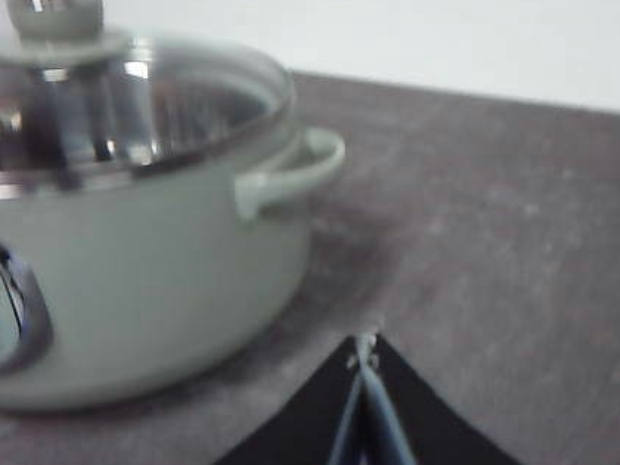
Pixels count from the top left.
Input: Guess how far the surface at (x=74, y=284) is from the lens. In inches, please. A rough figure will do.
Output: Depth: 12 inches.
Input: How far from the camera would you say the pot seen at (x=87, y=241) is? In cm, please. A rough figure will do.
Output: It's about 29 centimeters away.
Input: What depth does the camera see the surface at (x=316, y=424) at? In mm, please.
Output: It's roughly 93 millimeters from the lens.
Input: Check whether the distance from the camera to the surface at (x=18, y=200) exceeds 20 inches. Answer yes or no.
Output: no
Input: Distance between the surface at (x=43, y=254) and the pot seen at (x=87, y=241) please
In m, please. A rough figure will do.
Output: Roughly 0.02 meters.
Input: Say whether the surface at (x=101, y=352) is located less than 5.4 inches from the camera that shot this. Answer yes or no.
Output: no
